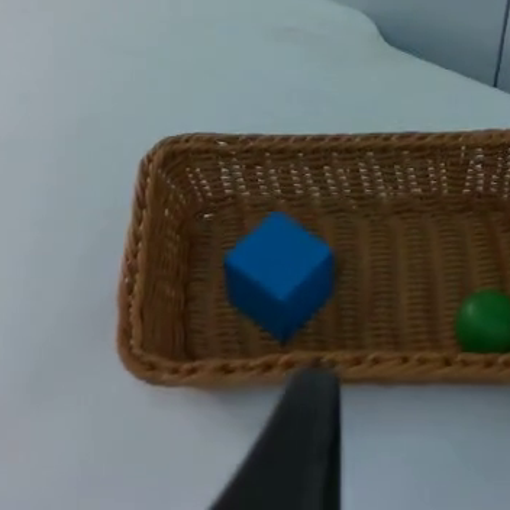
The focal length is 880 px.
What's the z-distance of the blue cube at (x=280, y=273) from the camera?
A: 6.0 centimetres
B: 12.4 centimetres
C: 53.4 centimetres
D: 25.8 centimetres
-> C
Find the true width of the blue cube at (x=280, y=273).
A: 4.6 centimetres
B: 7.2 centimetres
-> B
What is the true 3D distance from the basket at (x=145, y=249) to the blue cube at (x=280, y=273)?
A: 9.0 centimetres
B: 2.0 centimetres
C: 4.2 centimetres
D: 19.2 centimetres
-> A
